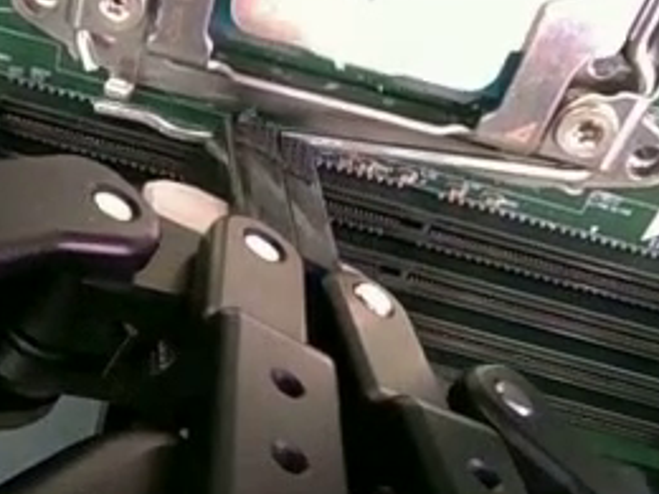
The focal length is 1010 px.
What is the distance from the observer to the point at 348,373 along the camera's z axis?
0.11 metres

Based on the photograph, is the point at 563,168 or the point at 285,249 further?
the point at 563,168

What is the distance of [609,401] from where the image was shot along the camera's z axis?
185 mm

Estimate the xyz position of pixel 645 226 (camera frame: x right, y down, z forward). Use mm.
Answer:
(49, -3, 166)

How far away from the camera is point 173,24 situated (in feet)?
0.46

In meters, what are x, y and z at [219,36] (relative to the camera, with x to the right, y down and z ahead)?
(-0.016, -0.030, 0.144)

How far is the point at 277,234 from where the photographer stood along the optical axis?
123mm

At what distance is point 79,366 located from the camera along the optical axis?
10.8 centimetres

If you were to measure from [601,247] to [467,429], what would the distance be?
0.233ft

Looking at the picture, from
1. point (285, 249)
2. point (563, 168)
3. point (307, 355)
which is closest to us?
point (307, 355)

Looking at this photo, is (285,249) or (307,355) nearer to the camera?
(307,355)

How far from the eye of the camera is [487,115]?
148mm

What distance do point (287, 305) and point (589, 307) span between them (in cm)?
7.6

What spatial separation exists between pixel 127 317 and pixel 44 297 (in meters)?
0.01

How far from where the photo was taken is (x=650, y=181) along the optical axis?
15.9 centimetres

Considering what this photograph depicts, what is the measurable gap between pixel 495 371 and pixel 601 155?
0.04 metres

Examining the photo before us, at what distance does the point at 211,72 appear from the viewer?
0.486 feet
